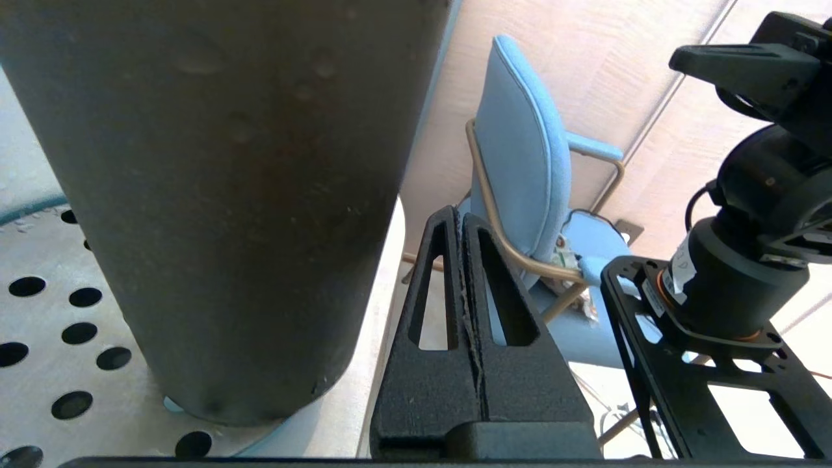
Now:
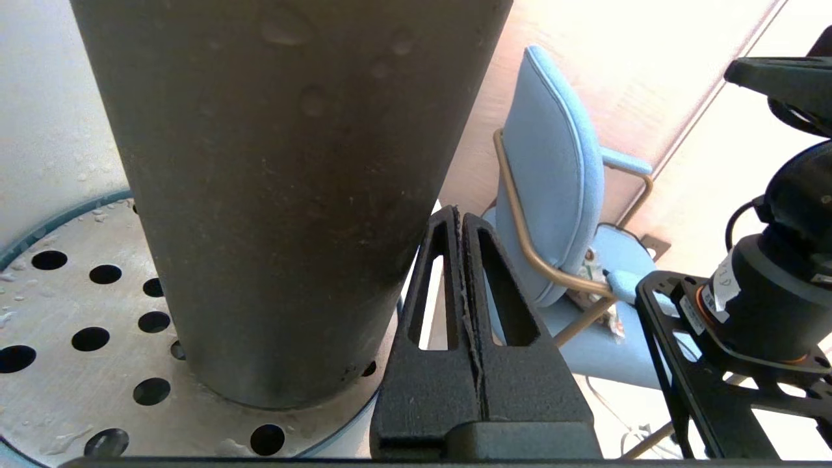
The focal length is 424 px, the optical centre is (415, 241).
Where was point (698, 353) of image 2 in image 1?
[659, 335]
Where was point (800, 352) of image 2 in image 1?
[753, 329]
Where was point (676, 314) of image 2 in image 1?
[639, 298]
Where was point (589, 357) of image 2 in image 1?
[564, 341]
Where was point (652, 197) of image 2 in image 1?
[624, 182]
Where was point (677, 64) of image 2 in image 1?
[644, 50]
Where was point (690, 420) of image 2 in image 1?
[651, 399]
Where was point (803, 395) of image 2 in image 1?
[758, 370]
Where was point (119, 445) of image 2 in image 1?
[31, 464]
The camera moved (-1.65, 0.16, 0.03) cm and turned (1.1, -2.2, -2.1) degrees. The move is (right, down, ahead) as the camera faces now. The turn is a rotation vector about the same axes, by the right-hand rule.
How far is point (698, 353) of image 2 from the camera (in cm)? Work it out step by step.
Match in image 1: (659, 335)
Lens distortion: small
Corrected for the turn = (659, 335) rotated by (-1.1, 2.2, 2.1) degrees = (678, 355)
Shift in x = 678 - 698 = -20 px
Pixels from centre = 678 - 415 = 263 px
Depth = (focal length * move right - pixels from centre * move ahead) / shift = (424 * (-1.65) - 263 * 0.03) / (-20) = (-699.6 - 7.89) / (-20) = -707.49 / (-20) = 35.4 cm
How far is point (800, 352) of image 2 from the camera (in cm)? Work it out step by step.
Match in image 1: (753, 329)
Lens distortion: small
Corrected for the turn = (753, 329) rotated by (-1.1, 2.2, 2.1) degrees = (778, 354)
Shift in x = 778 - 800 = -22 px
Pixels from centre = 778 - 415 = 363 px
Depth = (focal length * move right - pixels from centre * move ahead) / shift = (424 * (-1.65) - 363 * 0.03) / (-22) = (-699.6 - 10.89) / (-22) = -710.49 / (-22) = 32.3 cm
